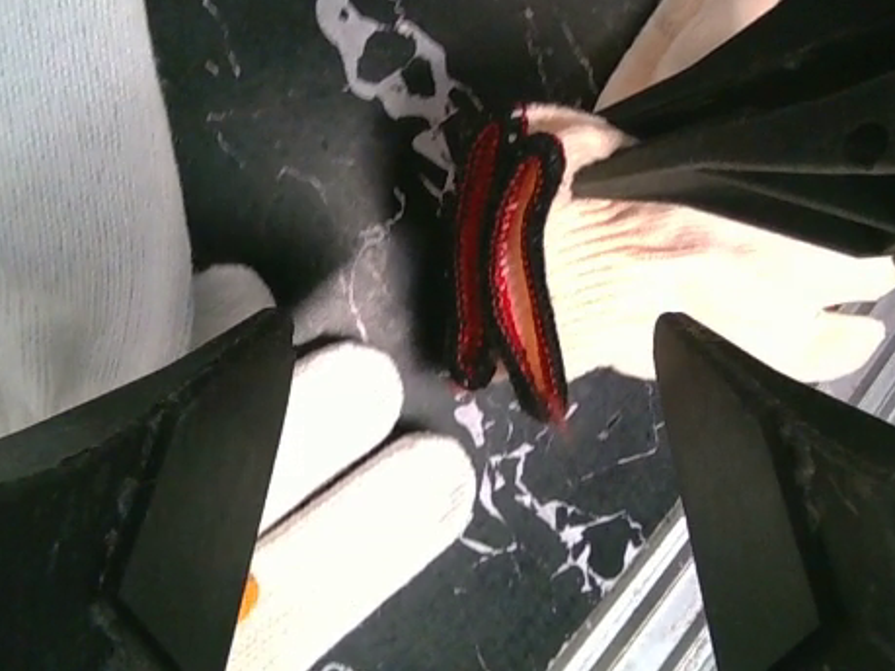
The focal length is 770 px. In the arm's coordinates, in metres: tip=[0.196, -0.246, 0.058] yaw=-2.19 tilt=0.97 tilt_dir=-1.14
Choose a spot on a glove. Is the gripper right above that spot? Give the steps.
Glove: at (566, 279)
Where the gripper would land: (363, 298)
Error right in the image ≈ 0.051 m
Error up in the image ≈ 0.002 m
Image right, in the arm's axes = (cos(yaw), sin(yaw)) = (cos(-2.19), sin(-2.19)) = (-0.580, -0.814)
Image up, in the arm's axes = (-sin(yaw), cos(yaw)) = (0.814, -0.580)
Move = error right × image right + error up × image up = 0.051 × (-0.580, -0.814) + 0.002 × (0.814, -0.580) = (-0.028, -0.043) m
Goal = tip + move = (0.196, -0.246) + (-0.028, -0.043) = (0.168, -0.289) m
Distance to move = √((-0.028)² + (-0.043)²) = 0.051 m
Lined up (within 0.02 m)? 0.051 ≥ 0.02, so no
